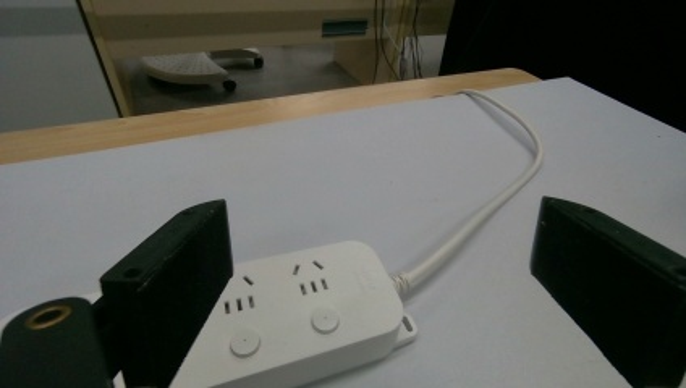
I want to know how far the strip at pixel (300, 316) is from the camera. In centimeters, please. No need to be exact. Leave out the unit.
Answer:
19
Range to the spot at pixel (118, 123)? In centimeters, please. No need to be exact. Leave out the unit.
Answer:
40
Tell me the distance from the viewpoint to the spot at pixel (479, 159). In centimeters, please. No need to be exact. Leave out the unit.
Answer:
38
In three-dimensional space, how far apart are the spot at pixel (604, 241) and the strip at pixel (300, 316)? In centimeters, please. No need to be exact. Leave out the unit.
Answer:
15
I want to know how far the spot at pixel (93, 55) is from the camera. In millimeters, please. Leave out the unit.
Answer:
1100
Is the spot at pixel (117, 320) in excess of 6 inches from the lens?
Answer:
No.
